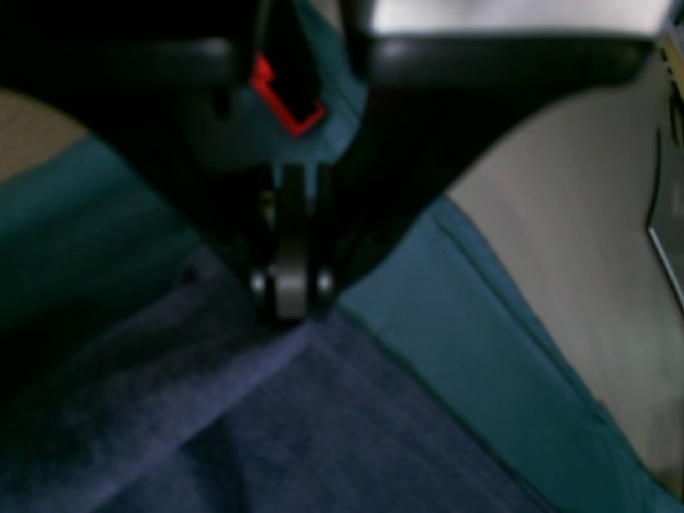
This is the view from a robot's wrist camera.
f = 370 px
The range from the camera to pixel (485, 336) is 32.3 cm.
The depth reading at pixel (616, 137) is 61.6 cm.
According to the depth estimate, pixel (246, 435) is 17.7 cm from the camera.
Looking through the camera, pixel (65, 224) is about 15.0 cm away.
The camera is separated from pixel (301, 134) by 22.6 cm.
